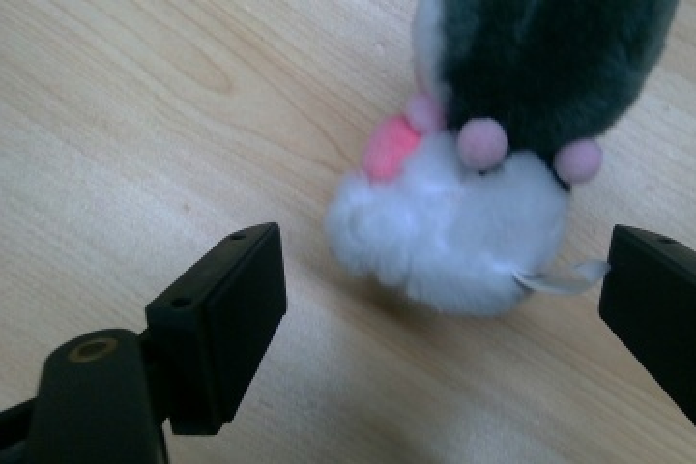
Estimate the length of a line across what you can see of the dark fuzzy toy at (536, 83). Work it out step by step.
Actual size ≈ 3.7 cm
Endpoints: (445, 83), (642, 83)
Size in the image = 642 - 445 = 197 px
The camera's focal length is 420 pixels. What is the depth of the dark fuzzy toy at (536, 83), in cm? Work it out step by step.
Depth = focal length * actual size / size in the image = 420 * 3.7 / 197 = 7.9 cm
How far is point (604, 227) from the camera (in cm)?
13.7
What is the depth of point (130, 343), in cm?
6.3
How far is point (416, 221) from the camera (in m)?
0.091
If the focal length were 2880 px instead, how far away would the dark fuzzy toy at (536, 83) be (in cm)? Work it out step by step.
Depth = focal length * actual size / size in the image = 2880 * 3.7 / 197 = 54.1 cm
